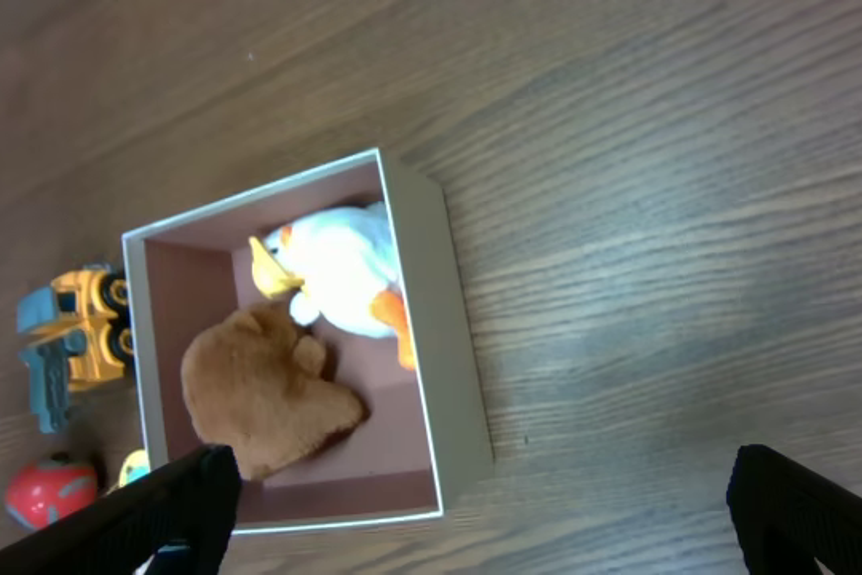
how far do the fingers have to go forward to get to the brown plush
Give it in metres. Reply in plain English.
For the fingertips to be even with the brown plush, the arm must advance 0.180 m.

What's the fingertip-to-target distance if the target is the duck? Give it in metres. Reply in plain English.
From the end effector fingertips to the duck it is 0.226 m.

Along the gripper's axis, how far is the yellow toy truck ahead of the jaws? Give it in metres. Reply in plain English.
The approach depth from the fingertips to the yellow toy truck is about 0.277 m.

What direction, left or right, puts the gripper in line with the brown plush? Reply in plain English.
Compared with the jaws, the brown plush is off to the left.

How far does the yellow toy truck sit to either side of the jaws? Give it in metres. Reply in plain English.
The side-to-side move that centers the gripper on the yellow toy truck is 0.312 m to the left.

